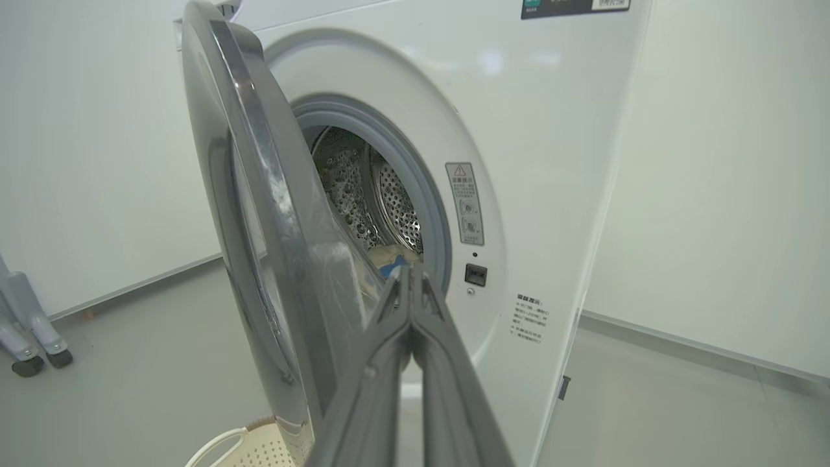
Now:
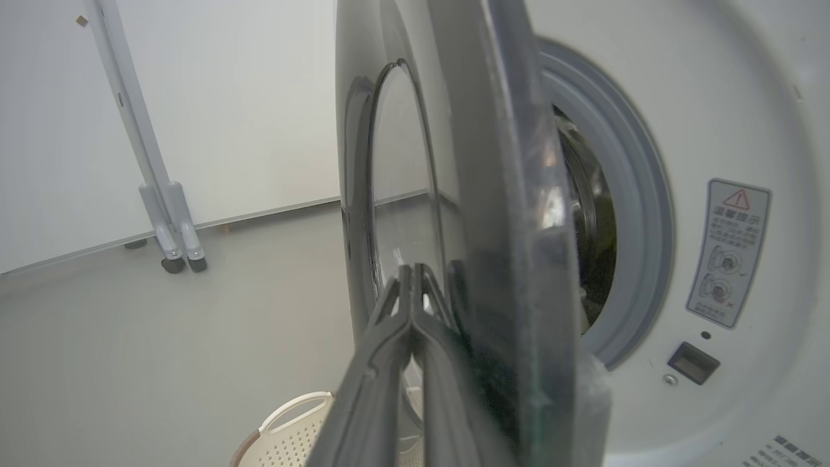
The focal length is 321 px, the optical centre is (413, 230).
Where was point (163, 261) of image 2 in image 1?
[14, 364]
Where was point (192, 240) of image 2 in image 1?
[48, 333]
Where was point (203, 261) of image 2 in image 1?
[67, 353]
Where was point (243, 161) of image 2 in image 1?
[99, 233]
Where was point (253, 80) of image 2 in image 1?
[100, 146]
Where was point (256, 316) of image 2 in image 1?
[145, 394]
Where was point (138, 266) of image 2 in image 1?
out of view
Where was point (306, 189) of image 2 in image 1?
[181, 250]
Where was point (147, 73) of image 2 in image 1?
out of view
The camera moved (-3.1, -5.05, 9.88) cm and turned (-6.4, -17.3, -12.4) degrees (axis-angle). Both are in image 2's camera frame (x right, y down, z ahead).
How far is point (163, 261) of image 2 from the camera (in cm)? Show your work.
Same point in image 1: (14, 364)
Lens distortion: too large to triangulate
Estimated depth: about 100.8 cm
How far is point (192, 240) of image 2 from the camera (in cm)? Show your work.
Same point in image 1: (48, 333)
Lens distortion: too large to triangulate
Estimated depth: about 106.9 cm
